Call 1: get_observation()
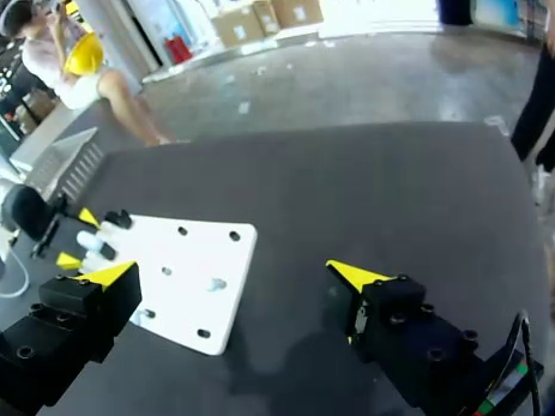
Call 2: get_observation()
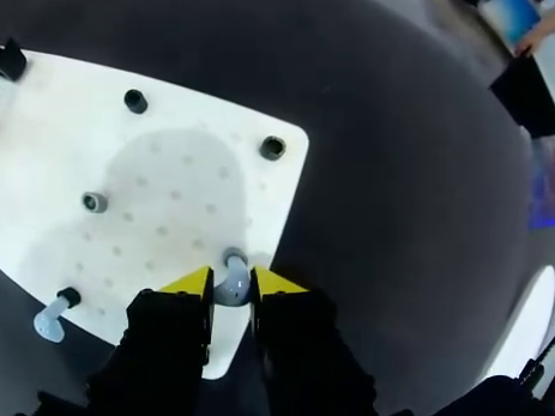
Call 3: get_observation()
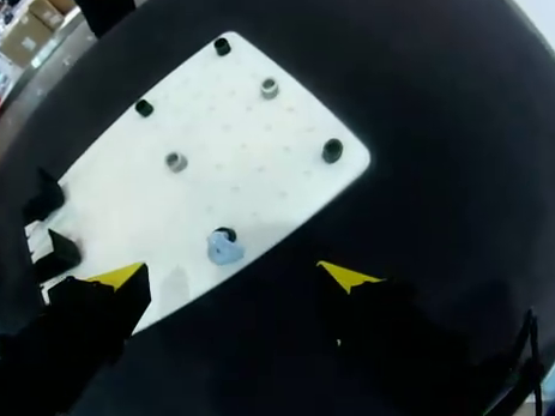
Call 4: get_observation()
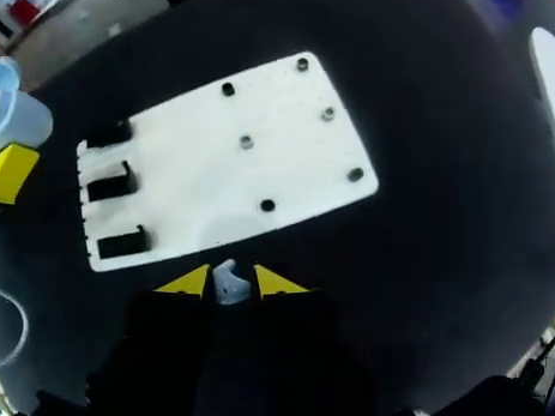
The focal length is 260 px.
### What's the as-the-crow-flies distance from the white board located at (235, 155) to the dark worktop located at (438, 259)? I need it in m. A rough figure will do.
Around 0.22 m

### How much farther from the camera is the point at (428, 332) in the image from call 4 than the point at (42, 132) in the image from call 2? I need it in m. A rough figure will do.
0.10 m

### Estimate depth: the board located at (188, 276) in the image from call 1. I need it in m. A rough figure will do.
Around 0.29 m

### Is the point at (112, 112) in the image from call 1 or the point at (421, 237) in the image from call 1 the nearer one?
The point at (421, 237) in the image from call 1

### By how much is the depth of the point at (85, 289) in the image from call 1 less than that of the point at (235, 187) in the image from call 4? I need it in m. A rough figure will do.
0.16 m

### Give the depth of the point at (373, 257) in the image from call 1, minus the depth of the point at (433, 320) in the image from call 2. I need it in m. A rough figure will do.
0.08 m

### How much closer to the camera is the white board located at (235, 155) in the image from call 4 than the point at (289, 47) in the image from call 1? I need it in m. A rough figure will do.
2.15 m

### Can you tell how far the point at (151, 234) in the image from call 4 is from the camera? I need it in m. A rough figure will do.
Around 0.22 m

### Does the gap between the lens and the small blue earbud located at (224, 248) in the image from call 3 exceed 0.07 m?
Yes

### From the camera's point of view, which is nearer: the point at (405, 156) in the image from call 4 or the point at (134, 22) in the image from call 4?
The point at (405, 156) in the image from call 4

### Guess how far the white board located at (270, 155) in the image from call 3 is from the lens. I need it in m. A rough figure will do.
Around 0.15 m

